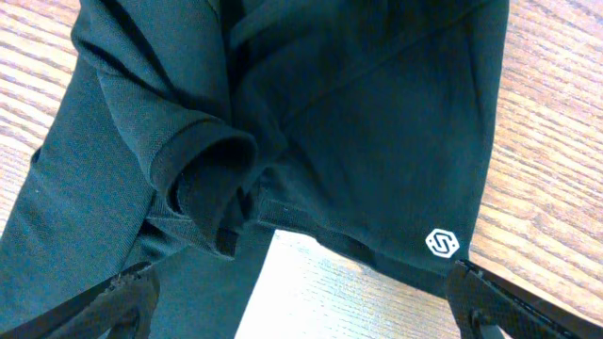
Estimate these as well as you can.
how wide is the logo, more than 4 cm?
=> nope
